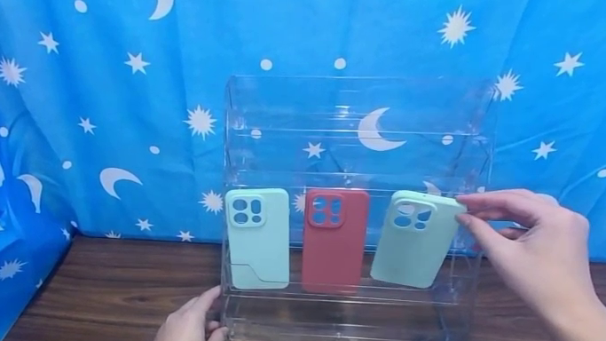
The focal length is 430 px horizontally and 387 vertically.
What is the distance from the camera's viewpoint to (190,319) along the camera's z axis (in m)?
0.462

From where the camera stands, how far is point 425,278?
0.516 metres

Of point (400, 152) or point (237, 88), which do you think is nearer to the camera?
point (237, 88)

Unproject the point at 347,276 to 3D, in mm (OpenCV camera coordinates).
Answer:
(57, 150, 538)

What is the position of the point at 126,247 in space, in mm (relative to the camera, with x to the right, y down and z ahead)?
(-324, 156, 746)

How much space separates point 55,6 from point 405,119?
45.7 centimetres

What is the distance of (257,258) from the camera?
53.0 centimetres

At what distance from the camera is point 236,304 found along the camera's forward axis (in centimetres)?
61.2

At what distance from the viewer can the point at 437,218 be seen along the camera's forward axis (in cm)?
45.6

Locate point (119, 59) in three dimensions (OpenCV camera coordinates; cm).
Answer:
(-23.2, -15.6, 54.5)

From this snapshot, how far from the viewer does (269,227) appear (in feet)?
1.695

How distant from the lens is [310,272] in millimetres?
539

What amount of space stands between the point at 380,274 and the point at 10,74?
21.96 inches

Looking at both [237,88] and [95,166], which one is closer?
[237,88]

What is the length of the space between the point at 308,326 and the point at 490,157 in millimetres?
358

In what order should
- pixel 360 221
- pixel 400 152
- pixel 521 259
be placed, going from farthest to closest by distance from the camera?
pixel 400 152
pixel 360 221
pixel 521 259

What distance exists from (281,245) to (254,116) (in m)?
0.199

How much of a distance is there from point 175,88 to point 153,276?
0.340 meters

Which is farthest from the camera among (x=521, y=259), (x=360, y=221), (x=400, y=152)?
(x=400, y=152)

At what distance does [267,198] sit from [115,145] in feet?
0.914

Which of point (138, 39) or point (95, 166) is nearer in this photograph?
point (138, 39)

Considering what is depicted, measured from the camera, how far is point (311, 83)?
1.818ft

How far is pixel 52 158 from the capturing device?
64.4 cm
